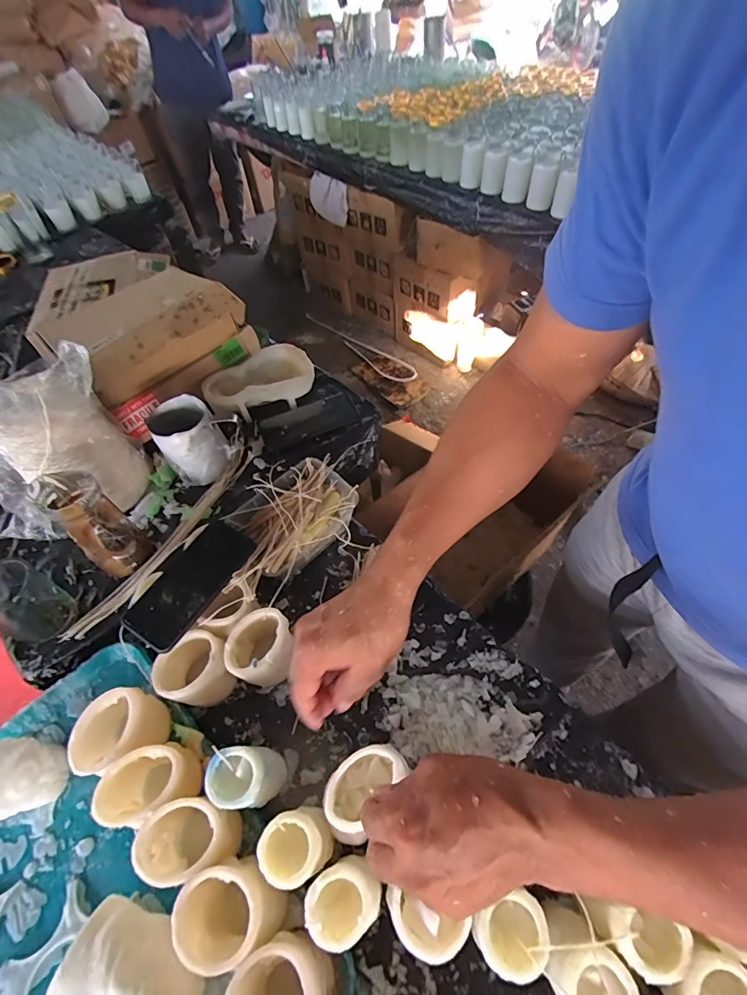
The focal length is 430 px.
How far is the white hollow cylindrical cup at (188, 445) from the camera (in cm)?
64.1
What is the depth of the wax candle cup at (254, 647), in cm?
51.1
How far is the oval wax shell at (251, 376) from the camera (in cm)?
74.1
